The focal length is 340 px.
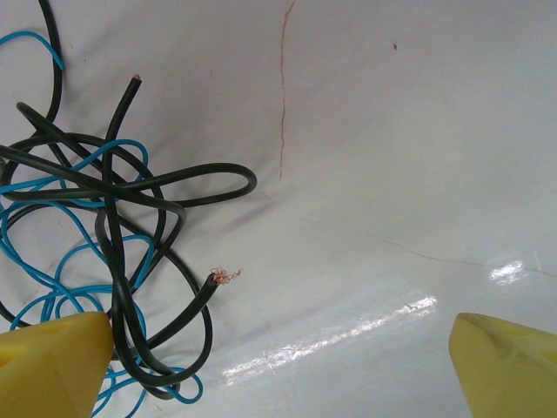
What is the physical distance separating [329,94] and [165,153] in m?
0.074

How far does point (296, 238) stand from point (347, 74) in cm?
6.7

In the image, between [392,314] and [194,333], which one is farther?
[194,333]

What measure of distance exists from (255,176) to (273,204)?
0.55 inches

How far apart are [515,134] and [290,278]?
0.101 m

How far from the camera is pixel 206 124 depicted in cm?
14.3

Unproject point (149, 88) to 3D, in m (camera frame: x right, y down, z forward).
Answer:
(-0.055, -0.052, 0.146)

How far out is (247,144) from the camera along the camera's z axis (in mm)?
141

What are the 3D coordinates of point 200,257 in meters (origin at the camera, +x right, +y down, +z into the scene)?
(-0.034, 0.022, 0.155)

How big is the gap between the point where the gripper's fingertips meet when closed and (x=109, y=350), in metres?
0.049

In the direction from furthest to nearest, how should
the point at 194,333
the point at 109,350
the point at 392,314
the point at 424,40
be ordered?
the point at 194,333 > the point at 392,314 > the point at 424,40 > the point at 109,350

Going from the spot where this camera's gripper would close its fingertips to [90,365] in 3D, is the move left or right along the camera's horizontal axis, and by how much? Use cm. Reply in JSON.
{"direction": "left", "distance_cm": 4.8}

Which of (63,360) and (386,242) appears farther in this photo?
(386,242)

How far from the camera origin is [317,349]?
151 millimetres

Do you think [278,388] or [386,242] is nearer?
[386,242]

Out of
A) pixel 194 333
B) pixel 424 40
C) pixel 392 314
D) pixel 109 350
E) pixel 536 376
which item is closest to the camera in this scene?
pixel 536 376

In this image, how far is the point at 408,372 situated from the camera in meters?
0.144

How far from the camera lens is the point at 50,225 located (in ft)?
0.557

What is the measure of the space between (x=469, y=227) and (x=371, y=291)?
0.148 ft

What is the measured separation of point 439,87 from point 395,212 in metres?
0.048

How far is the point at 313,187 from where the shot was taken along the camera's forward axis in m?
0.139

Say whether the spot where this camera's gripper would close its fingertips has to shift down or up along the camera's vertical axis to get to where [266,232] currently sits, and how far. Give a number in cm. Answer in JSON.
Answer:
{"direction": "up", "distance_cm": 2.3}

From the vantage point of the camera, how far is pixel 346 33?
126mm

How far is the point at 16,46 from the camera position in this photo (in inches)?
6.13

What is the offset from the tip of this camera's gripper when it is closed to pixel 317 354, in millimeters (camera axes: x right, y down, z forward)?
(17, 31, 57)

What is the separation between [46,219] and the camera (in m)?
0.170

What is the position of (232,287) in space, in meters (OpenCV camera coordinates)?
(-0.020, 0.035, 0.154)
